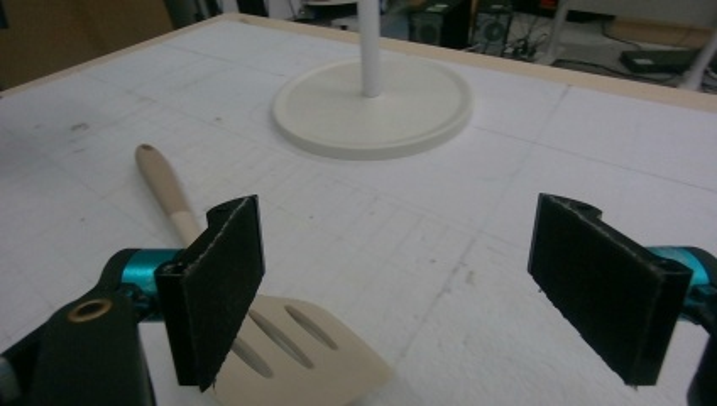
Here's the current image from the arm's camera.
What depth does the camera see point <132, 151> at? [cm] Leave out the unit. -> 35.7
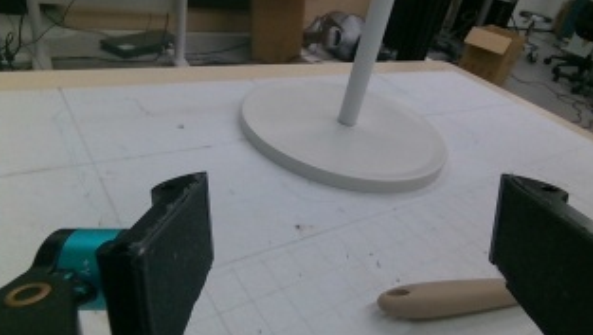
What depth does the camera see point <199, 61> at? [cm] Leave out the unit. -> 228.0
